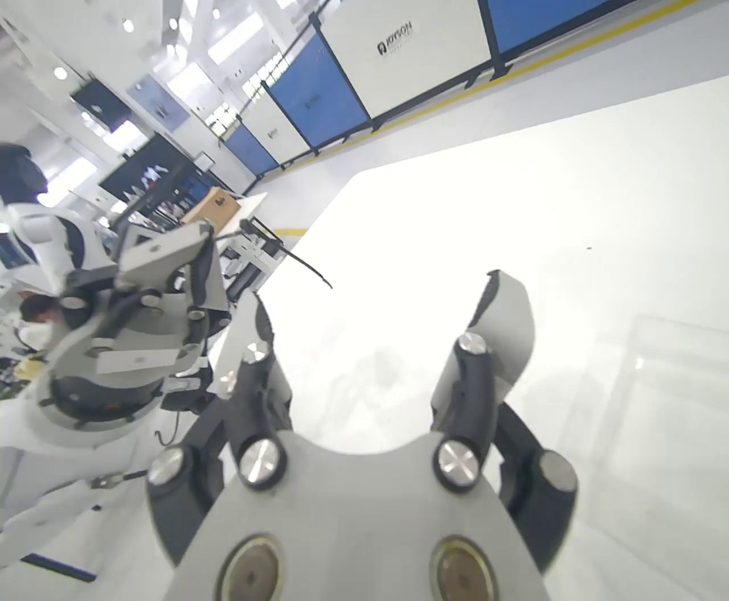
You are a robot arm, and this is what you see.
Give the depth of the surface at 250,123 relative to the camera. Tell me briefly.
Answer: The depth is 4.02 m.
Tell me: the surface at 560,104 or the surface at 653,400, which is nearer the camera? Tell me briefly.
Answer: The surface at 653,400 is the nearer one.
From where this photo was taken, how far away is the surface at 488,74? Tell me briefly.
Answer: It's 2.12 m away.
What depth does the camera see the surface at 334,521 at? Tell me briefly.
Answer: Maybe 0.05 m.
does the surface at 586,256 exceed 0.33 m in distance from the camera
Answer: Nope
The surface at 586,256 to the surface at 560,104, how far? Tell me briefly.
Answer: approx 1.77 m
Measure the straight-line distance from the surface at 653,400 to the surface at 488,74. Tell me briefly.
Answer: Just about 2.77 m.
